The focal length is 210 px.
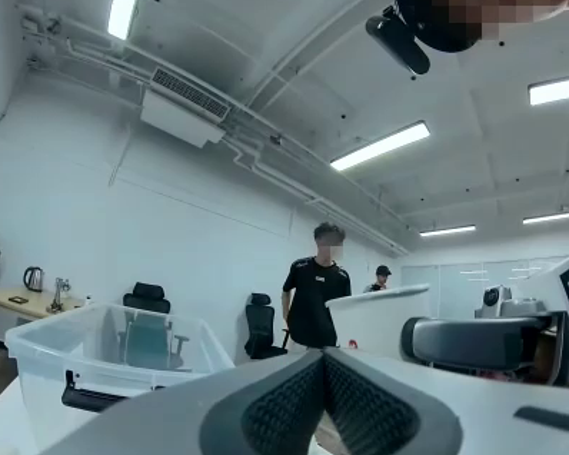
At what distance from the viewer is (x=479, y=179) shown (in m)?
3.141

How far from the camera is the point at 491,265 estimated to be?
11.704ft

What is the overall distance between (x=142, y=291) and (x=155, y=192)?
116.8 cm

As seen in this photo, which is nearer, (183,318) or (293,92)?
(183,318)

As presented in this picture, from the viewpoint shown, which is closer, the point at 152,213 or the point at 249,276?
the point at 152,213

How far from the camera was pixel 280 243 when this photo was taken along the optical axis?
11.394 feet

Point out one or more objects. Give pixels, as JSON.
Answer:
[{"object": "clear plastic bin", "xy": [82, 355]}]

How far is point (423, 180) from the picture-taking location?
12.192 feet

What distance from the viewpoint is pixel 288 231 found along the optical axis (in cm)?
360.2

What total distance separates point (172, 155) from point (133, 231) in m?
1.087

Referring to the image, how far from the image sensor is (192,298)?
2555 mm

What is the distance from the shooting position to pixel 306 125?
3075 mm

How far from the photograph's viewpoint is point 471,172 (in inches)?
120.33

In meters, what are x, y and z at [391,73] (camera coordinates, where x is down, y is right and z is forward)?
(-1.781, 1.127, 1.981)

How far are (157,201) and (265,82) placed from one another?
1841mm

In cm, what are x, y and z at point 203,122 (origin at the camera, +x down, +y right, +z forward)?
(-117.2, -92.6, 230.4)

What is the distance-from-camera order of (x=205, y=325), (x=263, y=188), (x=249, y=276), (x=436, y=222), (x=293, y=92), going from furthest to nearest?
(x=436, y=222)
(x=263, y=188)
(x=249, y=276)
(x=293, y=92)
(x=205, y=325)

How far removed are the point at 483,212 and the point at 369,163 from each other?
3347 mm
